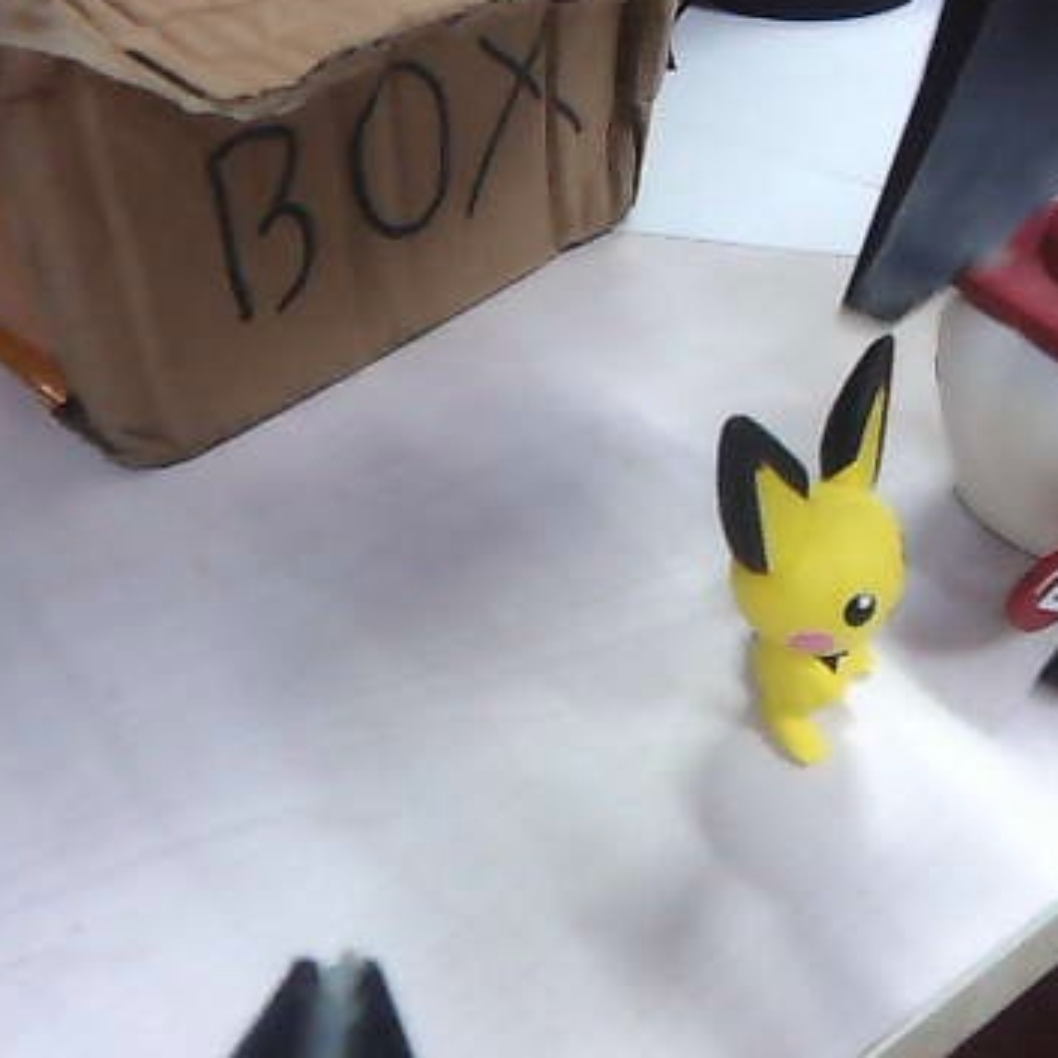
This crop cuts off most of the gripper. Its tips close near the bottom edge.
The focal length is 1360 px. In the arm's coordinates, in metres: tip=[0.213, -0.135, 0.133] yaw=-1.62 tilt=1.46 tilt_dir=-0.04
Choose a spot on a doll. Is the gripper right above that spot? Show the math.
Doll: pixel (813, 555)
Spot straight below the gripper: below the image
Error right in the image ≈ 0.062 m
Error up in the image ≈ 0.126 m
Image right, in the arm's axes = (cos(yaw), sin(yaw)) = (cos(-1.62), sin(-1.62)) = (-0.049, -0.999)
Image up, in the arm's axes = (-sin(yaw), cos(yaw)) = (0.999, -0.049)
Move = error right * image right + error up * image up = 0.062 * (-0.049, -0.999) + 0.126 * (0.999, -0.049) = (0.123, -0.068) m
New position = tip + move = (0.213, -0.135) + (0.123, -0.068) = (0.336, -0.203) m
Length of the move = sqrt(0.123^2 + (-0.068)^2) = 0.141 m
Lined up (within 0.02 m)? 0.141 >= 0.02, so no
